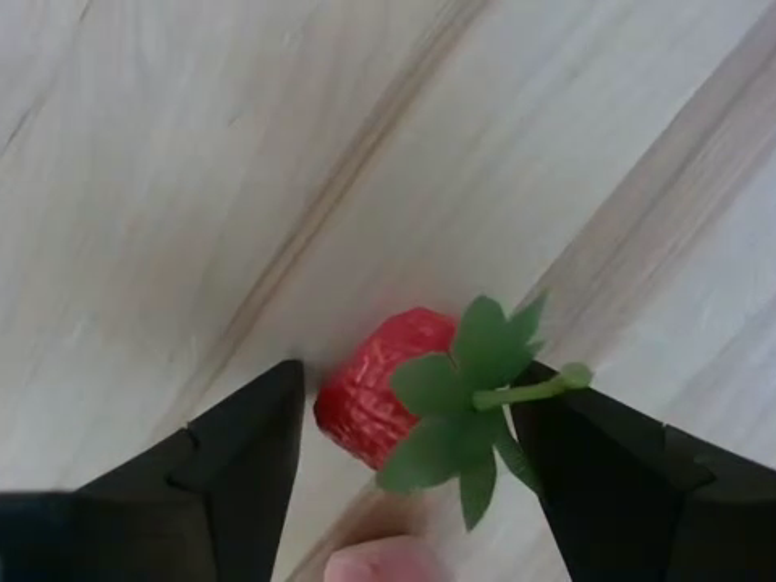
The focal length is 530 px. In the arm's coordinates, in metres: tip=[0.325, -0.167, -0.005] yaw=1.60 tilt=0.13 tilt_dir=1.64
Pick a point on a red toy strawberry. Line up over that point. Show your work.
Red toy strawberry: pixel (382, 387)
Going straight down, the gripper lands at: (409, 387)
Gap right in the image ≈ -0.008 m
Gap up in the image ≈ 0.005 m
Image right, in the arm's axes = (cos(yaw), sin(yaw)) = (cos(1.60), sin(1.60)) = (-0.029, 1.000)
Image up, in the arm's axes = (-sin(yaw), cos(yaw)) = (-1.000, -0.029)
Move = gap right · image right + gap up · image up = -0.008 · (-0.029, 1.000) + 0.005 · (-1.000, -0.029) = (-0.005, -0.008) m
New position = tip + move = (0.325, -0.167) + (-0.005, -0.008) = (0.320, -0.175) m
Distance to move = √((-0.005)² + (-0.008)²) = 0.009 m
Lined up to begin with (within 0.02 m)? 0.009 < 0.02, so yes
